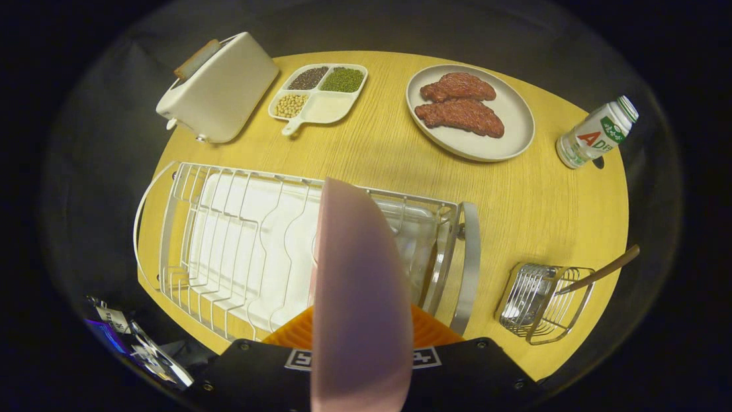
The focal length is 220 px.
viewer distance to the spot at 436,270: 215 millimeters.
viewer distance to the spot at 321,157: 297 millimeters.
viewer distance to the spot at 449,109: 261 millimeters.
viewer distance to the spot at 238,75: 263 millimeters.
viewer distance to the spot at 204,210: 304 millimeters.
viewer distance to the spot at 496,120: 248 millimeters.
